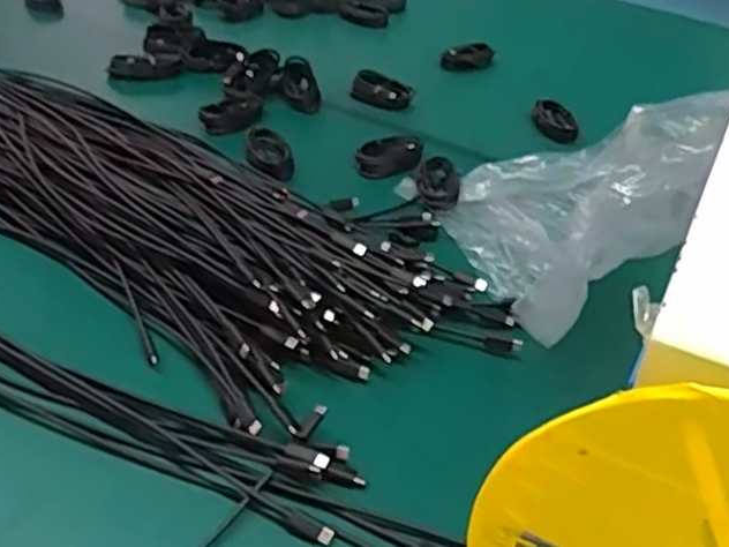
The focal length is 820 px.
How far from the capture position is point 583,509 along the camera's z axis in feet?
0.85

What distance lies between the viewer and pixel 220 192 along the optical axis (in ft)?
2.02

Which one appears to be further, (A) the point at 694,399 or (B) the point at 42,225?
(B) the point at 42,225

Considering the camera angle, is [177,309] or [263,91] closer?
[177,309]

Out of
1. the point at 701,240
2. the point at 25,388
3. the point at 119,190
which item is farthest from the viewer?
the point at 119,190

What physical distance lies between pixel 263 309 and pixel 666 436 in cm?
37.2

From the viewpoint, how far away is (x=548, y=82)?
0.98 meters

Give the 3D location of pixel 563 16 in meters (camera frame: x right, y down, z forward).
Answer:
(0.268, -0.346, 1.089)

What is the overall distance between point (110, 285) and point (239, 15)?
575mm

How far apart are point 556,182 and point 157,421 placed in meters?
0.41

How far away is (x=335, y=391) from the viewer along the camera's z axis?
0.56 metres

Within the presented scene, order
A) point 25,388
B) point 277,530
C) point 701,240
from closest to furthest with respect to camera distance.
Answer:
point 701,240 → point 277,530 → point 25,388

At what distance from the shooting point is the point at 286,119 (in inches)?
33.65

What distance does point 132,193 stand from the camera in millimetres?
631

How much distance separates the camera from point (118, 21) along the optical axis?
1066mm

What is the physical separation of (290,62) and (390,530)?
579 mm

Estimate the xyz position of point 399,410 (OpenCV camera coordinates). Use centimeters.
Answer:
(2.4, 9.1, 54.5)

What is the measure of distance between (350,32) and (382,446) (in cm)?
67.8

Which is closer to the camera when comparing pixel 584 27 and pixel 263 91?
pixel 263 91

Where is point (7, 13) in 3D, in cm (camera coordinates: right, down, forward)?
(-42.4, -30.9, 99.4)

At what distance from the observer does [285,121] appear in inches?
33.38

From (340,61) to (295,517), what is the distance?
641 mm

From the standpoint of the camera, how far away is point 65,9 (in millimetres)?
1047
